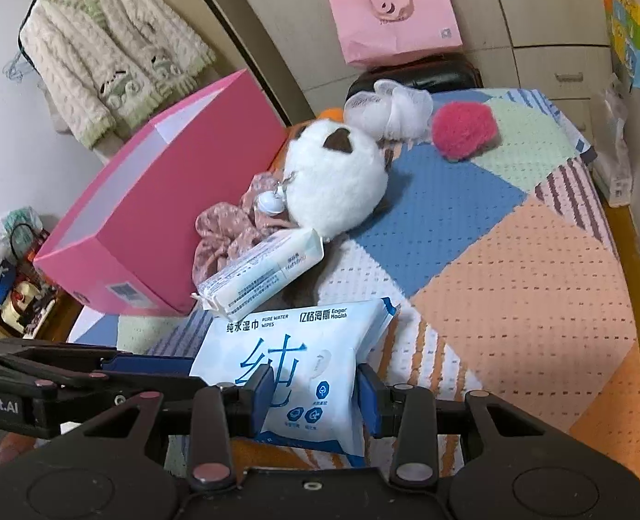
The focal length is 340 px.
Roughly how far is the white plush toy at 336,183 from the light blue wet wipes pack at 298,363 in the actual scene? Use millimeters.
126
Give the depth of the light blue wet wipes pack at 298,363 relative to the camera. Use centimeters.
14.6
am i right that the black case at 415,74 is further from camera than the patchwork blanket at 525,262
Yes.
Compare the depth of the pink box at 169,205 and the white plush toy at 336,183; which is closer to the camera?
white plush toy
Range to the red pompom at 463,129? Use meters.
0.243
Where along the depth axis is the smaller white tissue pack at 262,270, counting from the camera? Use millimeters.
202
